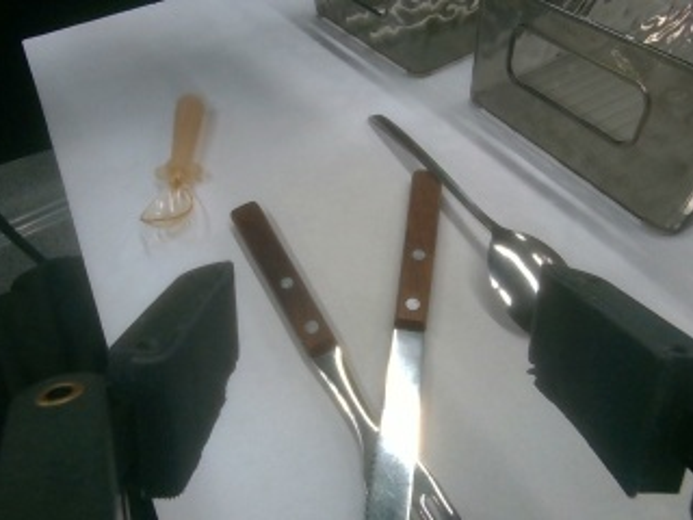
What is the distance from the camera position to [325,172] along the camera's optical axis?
0.276m

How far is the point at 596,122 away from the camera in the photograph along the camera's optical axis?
231 mm

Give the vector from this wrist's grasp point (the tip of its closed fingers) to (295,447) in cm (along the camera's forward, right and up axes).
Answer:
(6.3, -2.7, -6.4)

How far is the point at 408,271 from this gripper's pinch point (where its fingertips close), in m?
0.102

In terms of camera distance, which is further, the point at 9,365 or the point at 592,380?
the point at 9,365

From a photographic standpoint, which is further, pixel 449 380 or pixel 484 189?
pixel 484 189

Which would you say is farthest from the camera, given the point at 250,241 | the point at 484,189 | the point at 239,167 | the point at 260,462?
the point at 239,167

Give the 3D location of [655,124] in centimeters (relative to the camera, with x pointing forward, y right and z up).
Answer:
(20.0, 13.1, 5.7)

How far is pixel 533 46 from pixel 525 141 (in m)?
0.051

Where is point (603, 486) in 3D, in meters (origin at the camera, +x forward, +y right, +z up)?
(0.159, 0.087, -0.077)

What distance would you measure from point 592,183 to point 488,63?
9.2 centimetres

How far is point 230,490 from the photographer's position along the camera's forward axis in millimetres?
168

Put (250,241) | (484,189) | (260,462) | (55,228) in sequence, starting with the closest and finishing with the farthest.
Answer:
(260,462)
(250,241)
(484,189)
(55,228)

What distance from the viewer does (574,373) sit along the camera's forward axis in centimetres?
8.7

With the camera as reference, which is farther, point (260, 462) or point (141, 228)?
point (141, 228)

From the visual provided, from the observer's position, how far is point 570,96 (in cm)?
25.2

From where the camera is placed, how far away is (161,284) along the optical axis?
232 mm

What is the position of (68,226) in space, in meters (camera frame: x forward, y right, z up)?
(1.185, -0.709, 0.086)

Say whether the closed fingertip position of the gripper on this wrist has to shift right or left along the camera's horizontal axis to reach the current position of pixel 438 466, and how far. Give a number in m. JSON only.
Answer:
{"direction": "right", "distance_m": 0.025}

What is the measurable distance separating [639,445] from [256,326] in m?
0.164

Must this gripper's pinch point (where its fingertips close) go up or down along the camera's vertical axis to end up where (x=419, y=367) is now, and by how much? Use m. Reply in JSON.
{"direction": "down", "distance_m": 0.037}

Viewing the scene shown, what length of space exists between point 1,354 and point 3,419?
0.159 ft

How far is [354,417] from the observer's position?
18.1 centimetres

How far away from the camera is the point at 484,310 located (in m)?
0.207

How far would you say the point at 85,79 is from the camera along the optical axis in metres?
0.372

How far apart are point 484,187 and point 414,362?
0.369ft

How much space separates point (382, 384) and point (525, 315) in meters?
0.067
